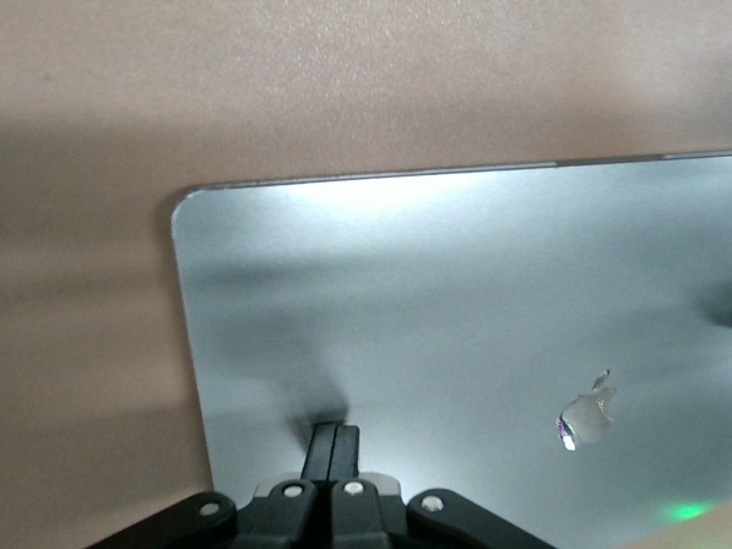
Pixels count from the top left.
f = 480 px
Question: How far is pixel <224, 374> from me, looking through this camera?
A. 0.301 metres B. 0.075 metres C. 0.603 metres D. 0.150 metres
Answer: D.

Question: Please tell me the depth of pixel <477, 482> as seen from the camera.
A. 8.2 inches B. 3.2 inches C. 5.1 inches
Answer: A.

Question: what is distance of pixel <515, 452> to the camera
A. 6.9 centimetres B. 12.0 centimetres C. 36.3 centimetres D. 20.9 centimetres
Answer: D.

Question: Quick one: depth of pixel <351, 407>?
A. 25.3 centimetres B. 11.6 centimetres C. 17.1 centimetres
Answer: C.

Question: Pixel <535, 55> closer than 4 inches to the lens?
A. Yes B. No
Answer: B.

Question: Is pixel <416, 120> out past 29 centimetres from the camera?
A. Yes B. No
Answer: B.

